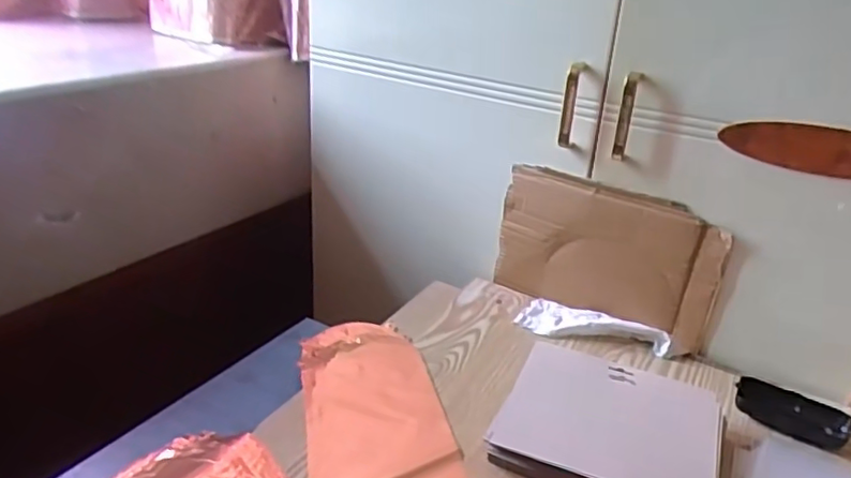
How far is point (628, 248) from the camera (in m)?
0.809
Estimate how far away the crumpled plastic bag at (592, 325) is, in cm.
81.9
